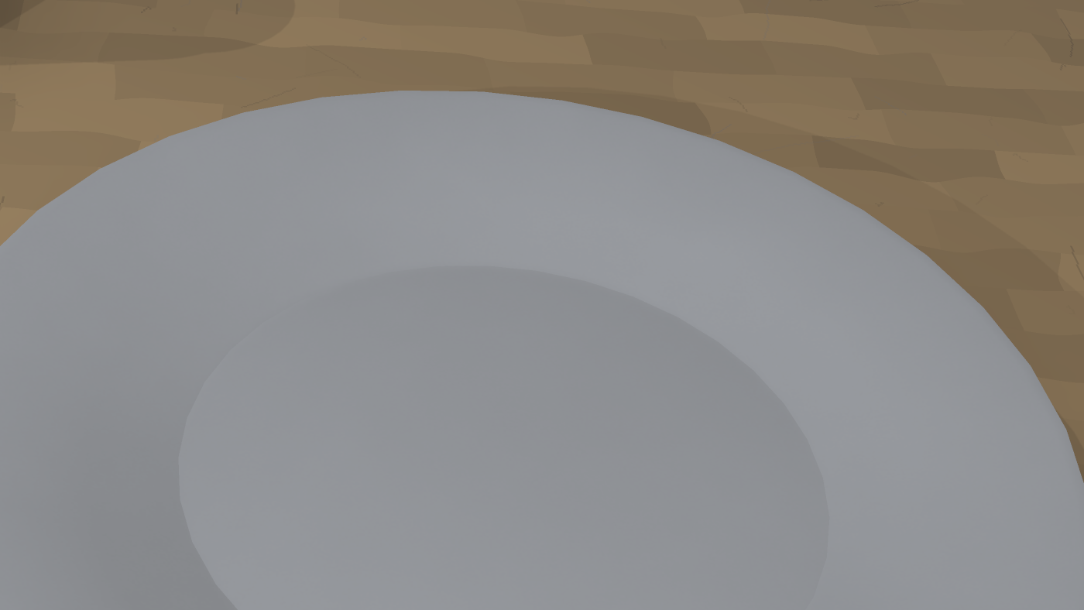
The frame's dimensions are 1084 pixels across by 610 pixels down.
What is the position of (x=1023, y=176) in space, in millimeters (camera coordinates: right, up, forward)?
(143, 38, 547)

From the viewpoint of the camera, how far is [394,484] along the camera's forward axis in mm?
409

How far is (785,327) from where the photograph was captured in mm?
463

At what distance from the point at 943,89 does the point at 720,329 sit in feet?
0.52

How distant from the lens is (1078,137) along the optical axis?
568mm

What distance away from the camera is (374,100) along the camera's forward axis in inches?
19.44

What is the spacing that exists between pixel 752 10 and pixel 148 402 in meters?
0.27

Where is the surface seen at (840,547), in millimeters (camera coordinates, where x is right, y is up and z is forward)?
(66, -54, 410)

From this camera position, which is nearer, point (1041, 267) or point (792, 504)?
point (792, 504)

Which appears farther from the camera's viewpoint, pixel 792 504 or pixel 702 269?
pixel 702 269

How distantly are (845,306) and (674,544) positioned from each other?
0.301ft

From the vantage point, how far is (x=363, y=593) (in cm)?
38.3

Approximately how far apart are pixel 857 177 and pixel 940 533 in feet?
0.51

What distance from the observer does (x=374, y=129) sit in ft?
1.60

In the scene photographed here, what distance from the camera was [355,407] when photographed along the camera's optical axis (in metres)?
0.43

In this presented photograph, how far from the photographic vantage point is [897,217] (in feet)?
1.71

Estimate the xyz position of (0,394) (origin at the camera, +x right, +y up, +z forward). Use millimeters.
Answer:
(-116, -19, 396)

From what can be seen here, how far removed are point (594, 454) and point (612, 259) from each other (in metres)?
0.07

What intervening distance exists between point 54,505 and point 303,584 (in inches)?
2.11

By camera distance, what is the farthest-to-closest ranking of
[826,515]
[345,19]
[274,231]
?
1. [345,19]
2. [274,231]
3. [826,515]

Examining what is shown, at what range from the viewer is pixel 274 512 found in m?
0.40

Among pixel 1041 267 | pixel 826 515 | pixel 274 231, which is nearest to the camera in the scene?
pixel 826 515

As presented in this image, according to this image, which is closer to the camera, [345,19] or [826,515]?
[826,515]
